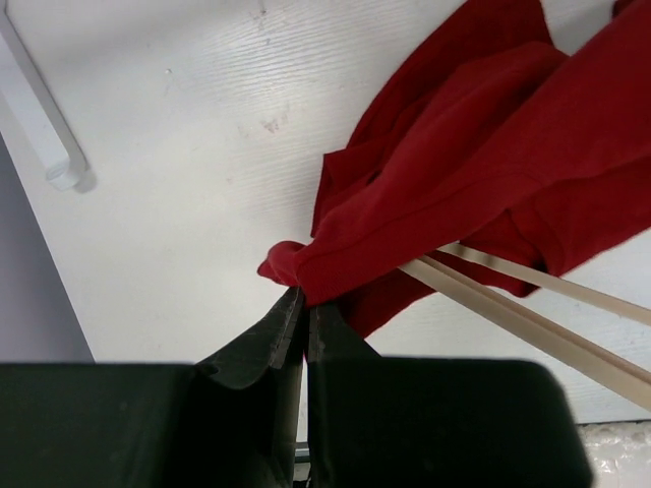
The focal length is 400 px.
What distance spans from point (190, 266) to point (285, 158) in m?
0.15

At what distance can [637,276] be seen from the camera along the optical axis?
1.066 feet

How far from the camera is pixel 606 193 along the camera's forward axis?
0.27 metres

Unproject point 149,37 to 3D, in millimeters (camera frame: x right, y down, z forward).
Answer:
(-148, -183, 338)

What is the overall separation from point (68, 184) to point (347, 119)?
26.2cm

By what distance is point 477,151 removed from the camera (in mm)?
179

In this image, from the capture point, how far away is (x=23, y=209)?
415mm

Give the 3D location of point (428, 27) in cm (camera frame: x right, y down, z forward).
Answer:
(8.2, -17.0, 30.1)

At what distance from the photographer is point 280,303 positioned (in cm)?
12.4

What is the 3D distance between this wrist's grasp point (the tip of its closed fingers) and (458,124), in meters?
0.11

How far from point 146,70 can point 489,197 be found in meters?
0.32

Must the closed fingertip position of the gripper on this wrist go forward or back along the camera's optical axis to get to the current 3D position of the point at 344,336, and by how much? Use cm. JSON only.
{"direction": "back", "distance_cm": 5.4}

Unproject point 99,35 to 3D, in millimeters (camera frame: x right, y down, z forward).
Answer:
(-195, -189, 344)

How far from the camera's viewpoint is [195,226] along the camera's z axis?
0.38 meters

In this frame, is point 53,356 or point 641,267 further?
point 53,356

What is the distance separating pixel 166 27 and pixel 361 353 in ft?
1.16

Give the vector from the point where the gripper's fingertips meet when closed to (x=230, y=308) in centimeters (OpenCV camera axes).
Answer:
(-8.6, 4.1, 25.0)

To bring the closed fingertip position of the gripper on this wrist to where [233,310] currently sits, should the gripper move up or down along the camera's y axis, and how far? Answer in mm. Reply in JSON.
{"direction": "down", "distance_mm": 43}

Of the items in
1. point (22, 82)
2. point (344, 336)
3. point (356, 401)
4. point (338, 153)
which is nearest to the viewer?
point (356, 401)

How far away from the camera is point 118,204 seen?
388 millimetres

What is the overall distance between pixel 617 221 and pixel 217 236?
1.067ft

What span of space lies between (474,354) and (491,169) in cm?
24.2

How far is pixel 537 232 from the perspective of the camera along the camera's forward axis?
0.27 m

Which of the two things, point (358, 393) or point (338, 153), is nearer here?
point (358, 393)

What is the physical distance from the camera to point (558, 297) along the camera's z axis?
0.34 metres

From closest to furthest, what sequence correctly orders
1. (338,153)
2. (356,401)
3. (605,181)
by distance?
(356,401) < (605,181) < (338,153)

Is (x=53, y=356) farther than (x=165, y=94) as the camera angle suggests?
Yes
